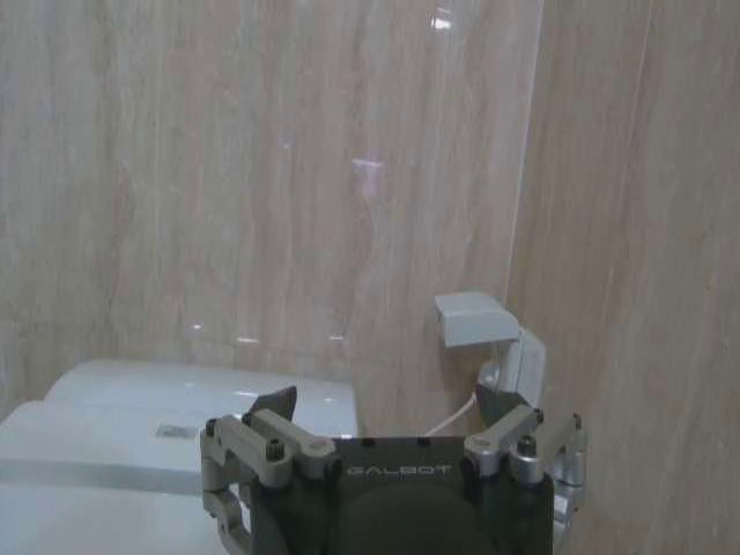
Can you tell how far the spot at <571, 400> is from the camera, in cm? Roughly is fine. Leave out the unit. 50
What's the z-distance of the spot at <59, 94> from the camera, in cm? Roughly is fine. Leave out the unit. 61
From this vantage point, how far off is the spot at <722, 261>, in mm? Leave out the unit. 318
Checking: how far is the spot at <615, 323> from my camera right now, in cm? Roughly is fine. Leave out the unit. 43
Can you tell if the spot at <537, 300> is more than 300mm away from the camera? yep
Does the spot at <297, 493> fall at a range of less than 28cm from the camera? yep
